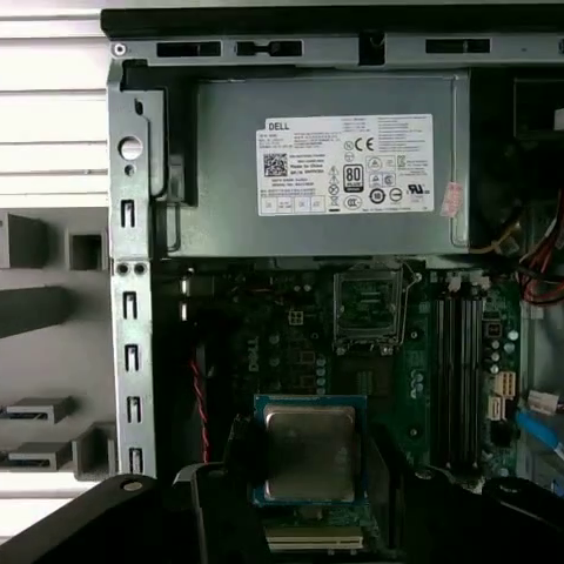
Q: Suppose the image is mirrored top-to-bottom; is the grey power supply then positioned lower in it than the cpu?
A: Yes.
Q: Scanning the photo bottom row first and moving up, which gets encountered later, the cpu or the grey power supply?
A: The grey power supply.
